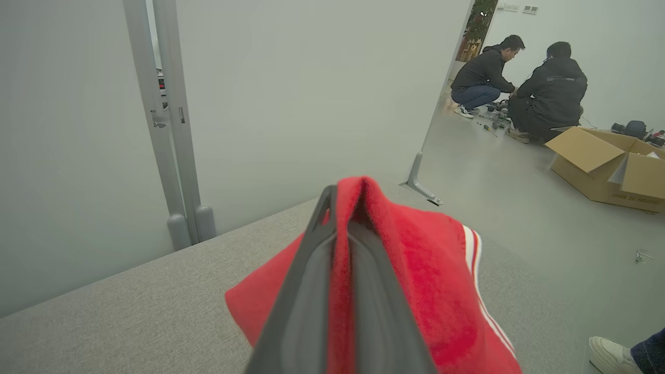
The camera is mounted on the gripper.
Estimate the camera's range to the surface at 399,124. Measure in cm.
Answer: Depth: 107.4cm.
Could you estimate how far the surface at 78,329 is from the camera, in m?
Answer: I'd estimate 0.268m.
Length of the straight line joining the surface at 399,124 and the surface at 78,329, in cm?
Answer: roughly 106.8cm
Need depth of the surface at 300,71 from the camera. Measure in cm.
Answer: Approximately 67.2cm.
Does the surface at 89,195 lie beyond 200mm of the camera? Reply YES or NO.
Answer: YES.
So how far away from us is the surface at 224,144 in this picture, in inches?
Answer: It's 24.6in away.
